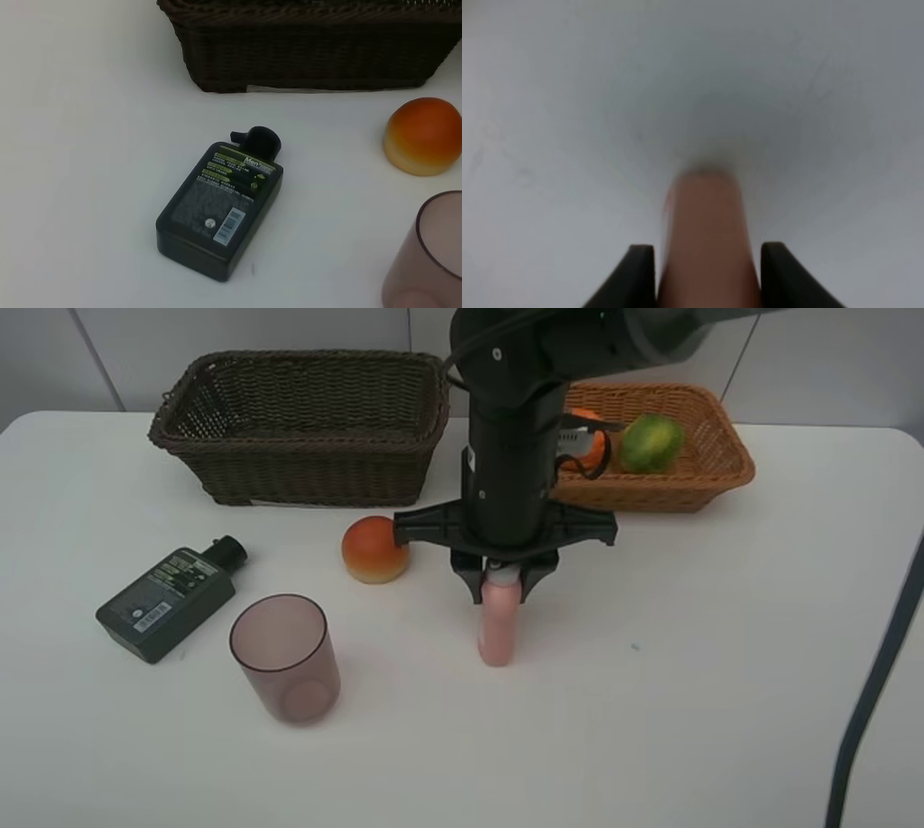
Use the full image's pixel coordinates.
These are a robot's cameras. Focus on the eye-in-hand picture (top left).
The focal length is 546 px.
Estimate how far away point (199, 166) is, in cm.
42.9
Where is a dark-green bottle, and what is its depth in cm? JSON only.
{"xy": [220, 207], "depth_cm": 40.6}
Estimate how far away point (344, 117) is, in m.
0.521
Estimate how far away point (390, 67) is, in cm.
51.3
